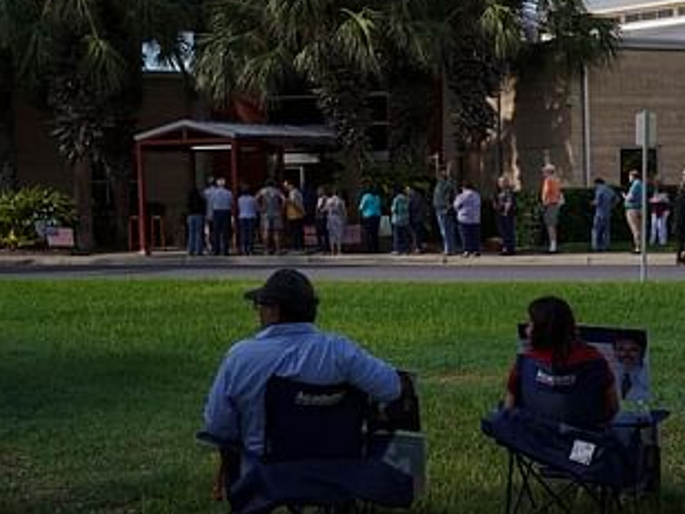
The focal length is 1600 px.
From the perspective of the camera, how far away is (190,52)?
124 ft

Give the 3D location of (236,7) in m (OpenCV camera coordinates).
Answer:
(-2.29, -5.46, 35.76)

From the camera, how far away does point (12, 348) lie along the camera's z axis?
15424 millimetres

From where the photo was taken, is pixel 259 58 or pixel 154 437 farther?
pixel 259 58

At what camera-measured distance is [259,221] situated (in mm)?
33382

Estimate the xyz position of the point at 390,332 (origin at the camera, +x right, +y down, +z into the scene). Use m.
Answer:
(0.46, 0.73, 15.57)

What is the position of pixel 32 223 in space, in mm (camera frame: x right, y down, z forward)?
(-6768, -731, 36471)

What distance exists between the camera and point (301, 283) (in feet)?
22.3

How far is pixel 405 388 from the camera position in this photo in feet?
23.4

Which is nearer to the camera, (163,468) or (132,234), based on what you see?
(163,468)

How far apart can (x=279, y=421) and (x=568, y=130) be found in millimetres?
28694

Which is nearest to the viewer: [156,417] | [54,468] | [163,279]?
[54,468]

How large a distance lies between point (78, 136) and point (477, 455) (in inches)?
1128

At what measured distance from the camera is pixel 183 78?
1611 inches

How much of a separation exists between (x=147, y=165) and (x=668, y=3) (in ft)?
103

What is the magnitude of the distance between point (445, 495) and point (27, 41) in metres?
29.0

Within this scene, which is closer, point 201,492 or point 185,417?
point 201,492

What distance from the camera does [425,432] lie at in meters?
9.72

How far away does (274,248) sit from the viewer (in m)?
33.2

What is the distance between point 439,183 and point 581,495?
22659 mm

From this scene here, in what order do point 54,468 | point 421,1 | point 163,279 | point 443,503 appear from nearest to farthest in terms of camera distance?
point 443,503 → point 54,468 → point 163,279 → point 421,1

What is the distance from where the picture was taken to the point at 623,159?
35.0 m

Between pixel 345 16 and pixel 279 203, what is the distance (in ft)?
14.7
